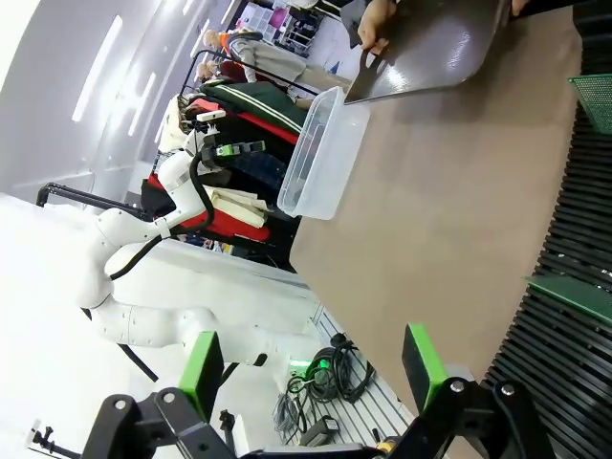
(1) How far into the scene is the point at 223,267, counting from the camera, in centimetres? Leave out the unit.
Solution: 212.9
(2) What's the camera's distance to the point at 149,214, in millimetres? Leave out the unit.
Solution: 1960
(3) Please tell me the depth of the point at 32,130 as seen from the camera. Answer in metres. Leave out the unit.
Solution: 1.883
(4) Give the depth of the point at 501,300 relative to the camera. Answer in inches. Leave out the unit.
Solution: 12.9
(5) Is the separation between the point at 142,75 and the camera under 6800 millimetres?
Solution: yes
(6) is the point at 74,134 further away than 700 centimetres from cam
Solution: no
